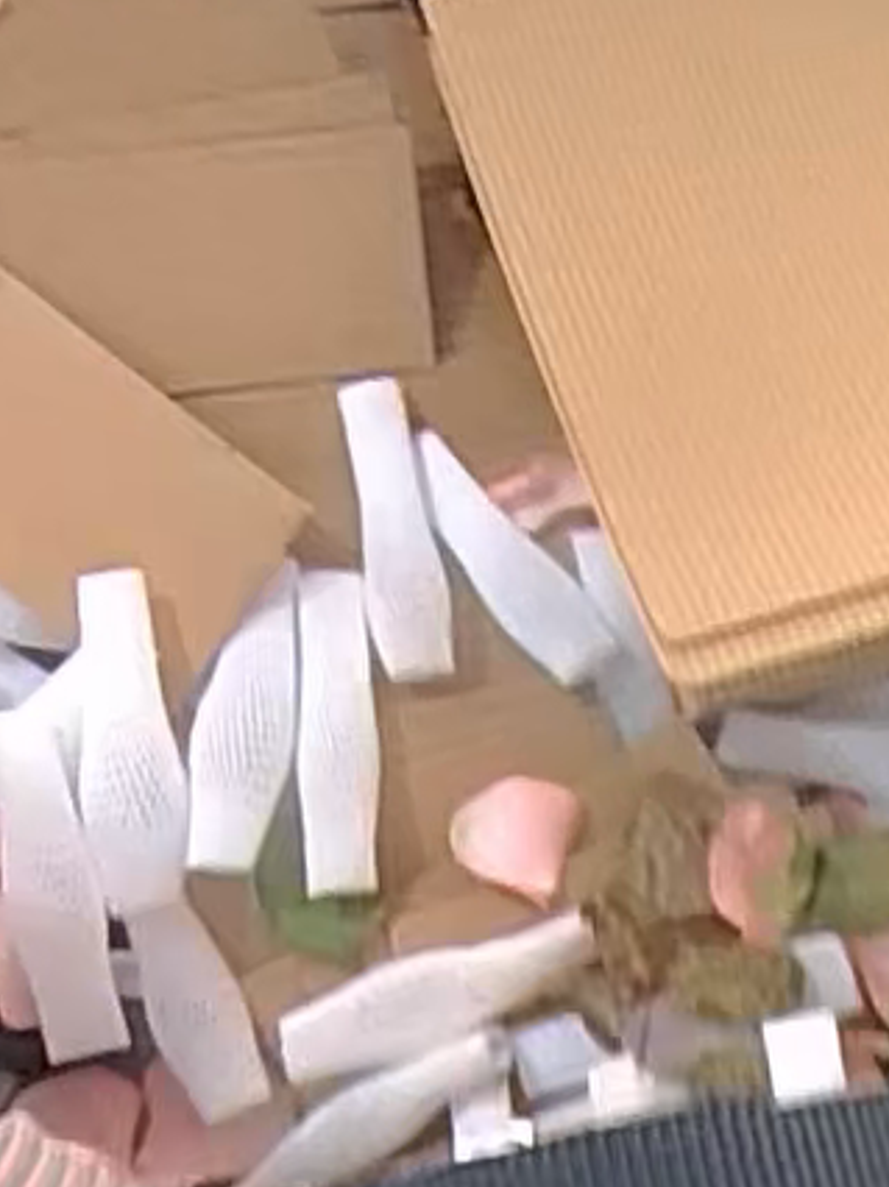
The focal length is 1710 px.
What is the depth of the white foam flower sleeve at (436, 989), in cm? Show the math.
Edge pixels: (280, 1057), (593, 935)
True size ≈ 9.5 cm
Size in the image = √((593 - 280)² + (1057 - 935)²) = 336 px
Depth = focal length · true size / size in the image = 1710 · 9.5 / 336 = 48.3 cm
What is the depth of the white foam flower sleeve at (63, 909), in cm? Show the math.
Edge pixels: (5, 720), (95, 1058)
True size ≈ 10.2 cm
Size in the image = √((95 - 5)² + (1058 - 720)²) = 350 px
Depth = focal length · true size / size in the image = 1710 · 10.2 / 350 = 49.8 cm
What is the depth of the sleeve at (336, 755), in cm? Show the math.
Edge pixels: (338, 570), (336, 898)
True size ≈ 9.8 cm
Size in the image = √((338 - 336)² + (898 - 570)²) = 328 px
Depth = focal length · true size / size in the image = 1710 · 9.8 / 328 = 51.1 cm
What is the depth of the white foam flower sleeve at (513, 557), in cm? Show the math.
Edge pixels: (416, 441), (615, 651)
True size ≈ 9.0 cm
Size in the image = √((615 - 416)² + (651 - 441)²) = 289 px
Depth = focal length · true size / size in the image = 1710 · 9.0 / 289 = 53.3 cm
